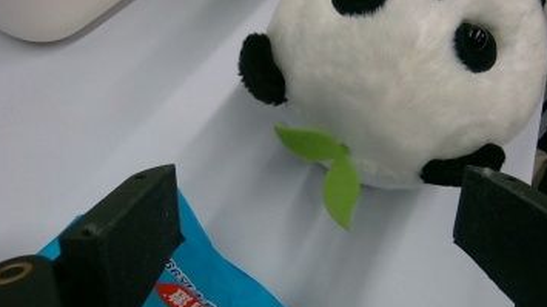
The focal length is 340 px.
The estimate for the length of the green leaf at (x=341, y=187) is 27 millimetres.
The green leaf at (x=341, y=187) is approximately 17 millimetres in width.
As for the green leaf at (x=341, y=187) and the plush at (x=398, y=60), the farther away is the green leaf.
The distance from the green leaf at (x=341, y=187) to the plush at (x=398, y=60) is 59 millimetres.
